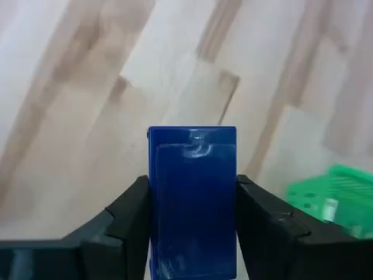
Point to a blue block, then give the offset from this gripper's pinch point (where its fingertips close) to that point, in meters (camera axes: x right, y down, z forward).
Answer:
(192, 197), offset (0.000, 0.002, -0.014)

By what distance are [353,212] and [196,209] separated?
18.2 cm

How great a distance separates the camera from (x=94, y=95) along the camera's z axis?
0.181 meters

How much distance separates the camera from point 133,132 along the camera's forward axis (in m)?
0.185

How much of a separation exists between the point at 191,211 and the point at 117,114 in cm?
11.3

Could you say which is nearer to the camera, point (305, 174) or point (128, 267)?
point (128, 267)

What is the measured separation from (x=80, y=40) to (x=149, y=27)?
2.13 inches

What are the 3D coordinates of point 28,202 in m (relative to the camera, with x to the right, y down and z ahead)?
(-0.108, 0.042, 0.163)

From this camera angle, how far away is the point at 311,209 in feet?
0.540

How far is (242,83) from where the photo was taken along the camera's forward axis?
0.210 m

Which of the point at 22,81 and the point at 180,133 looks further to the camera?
the point at 22,81

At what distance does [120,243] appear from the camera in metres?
0.055

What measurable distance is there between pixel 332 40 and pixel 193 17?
0.425 ft

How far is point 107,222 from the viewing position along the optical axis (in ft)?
0.211

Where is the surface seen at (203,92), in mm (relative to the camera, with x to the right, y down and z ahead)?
(13, -38, 201)

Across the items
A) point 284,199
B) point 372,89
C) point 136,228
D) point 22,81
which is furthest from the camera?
point 372,89

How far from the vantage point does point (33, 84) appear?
17.2 cm

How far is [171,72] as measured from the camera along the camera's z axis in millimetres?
197
